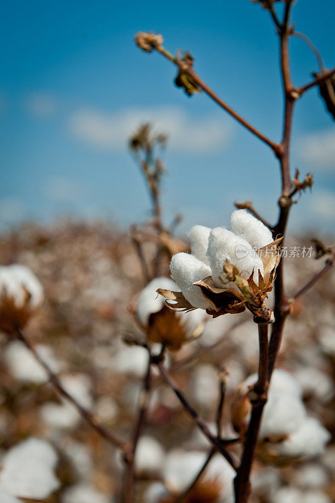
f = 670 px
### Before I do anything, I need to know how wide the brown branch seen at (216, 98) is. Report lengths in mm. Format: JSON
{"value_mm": 3}

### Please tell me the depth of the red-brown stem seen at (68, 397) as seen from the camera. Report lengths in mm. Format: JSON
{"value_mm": 532}

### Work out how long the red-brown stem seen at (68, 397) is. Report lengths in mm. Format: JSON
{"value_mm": 127}

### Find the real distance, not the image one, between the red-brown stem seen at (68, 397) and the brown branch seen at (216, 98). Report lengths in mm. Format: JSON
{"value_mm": 264}

